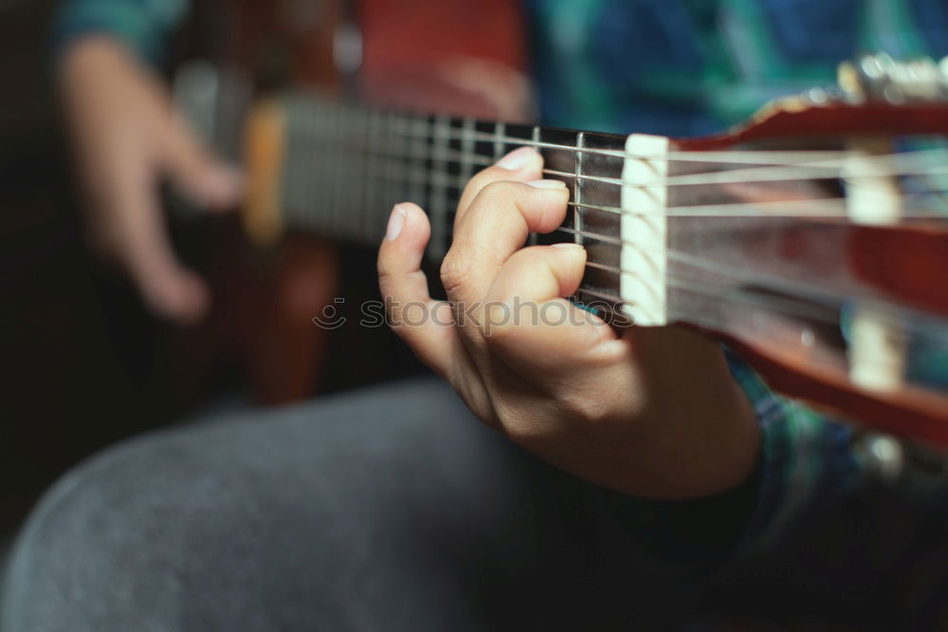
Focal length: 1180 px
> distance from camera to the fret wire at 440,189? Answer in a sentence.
In this image, the depth of the fret wire at 440,189 is roughly 424 millimeters.
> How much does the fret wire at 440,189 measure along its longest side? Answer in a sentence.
From one end to the other, the fret wire at 440,189 is roughly 49 millimeters.
